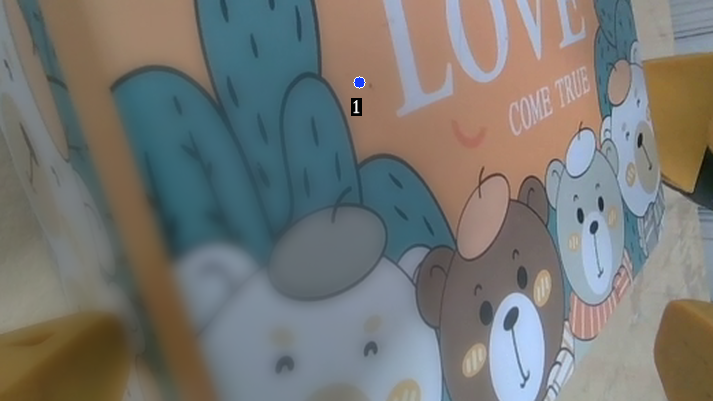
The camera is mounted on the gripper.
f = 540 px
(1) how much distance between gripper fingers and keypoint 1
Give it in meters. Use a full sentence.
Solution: The distance separating keypoint 1 from the fingertips is 0.043 m.
